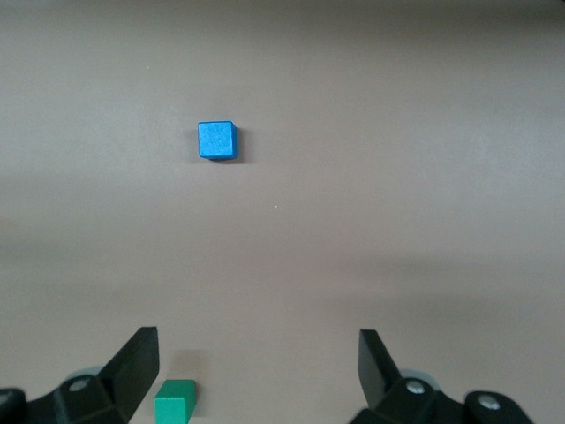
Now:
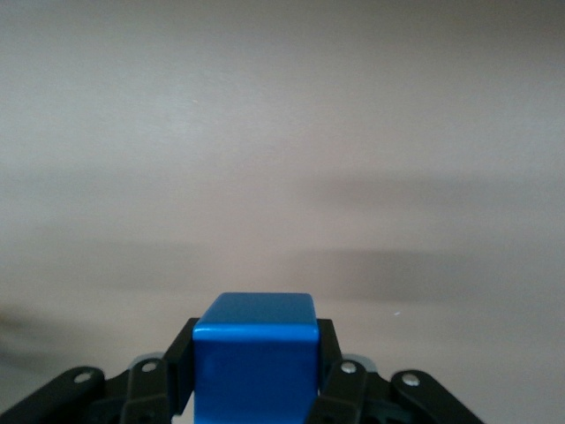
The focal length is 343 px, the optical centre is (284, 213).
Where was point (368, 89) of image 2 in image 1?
[250, 65]
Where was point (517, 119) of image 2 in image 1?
[336, 85]
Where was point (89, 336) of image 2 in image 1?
[62, 230]
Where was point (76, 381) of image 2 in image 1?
on the gripper
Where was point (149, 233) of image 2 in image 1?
[111, 154]
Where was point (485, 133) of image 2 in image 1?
[319, 93]
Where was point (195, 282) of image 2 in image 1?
[140, 188]
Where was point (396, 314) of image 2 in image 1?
[272, 208]
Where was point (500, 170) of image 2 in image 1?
[329, 115]
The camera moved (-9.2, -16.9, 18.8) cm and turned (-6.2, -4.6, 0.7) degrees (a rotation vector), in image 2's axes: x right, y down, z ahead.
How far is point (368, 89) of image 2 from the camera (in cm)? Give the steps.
Same point in image 1: (250, 65)
Lens distortion: small
Without the rotation = (250, 65) rotated by (6.2, 4.6, -0.7) degrees = (274, 20)
Parallax in x = 274 - 368 = -94 px
Pixels from centre = 274 - 284 = -10 px
Depth = (focal length · move right - pixels from centre · move ahead) / parallax = (343 · (-9.2) - (-10) · 18.8) / (-94) = (-3155.6 - (-188)) / (-94) = -2967.6 / (-94) = 31.6 cm
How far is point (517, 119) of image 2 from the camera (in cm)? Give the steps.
Same point in image 1: (336, 85)
Lens distortion: small
Without the rotation = (336, 85) rotated by (6.2, 4.6, -0.7) degrees = (366, 37)
Parallax in x = 366 - 517 = -151 px
Pixels from centre = 366 - 284 = 82 px
Depth = (focal length · move right - pixels from centre · move ahead) / parallax = (343 · (-9.2) - 82 · 18.8) / (-151) = (-3155.6 - 1541.6) / (-151) = -4697.2 / (-151) = 31.1 cm
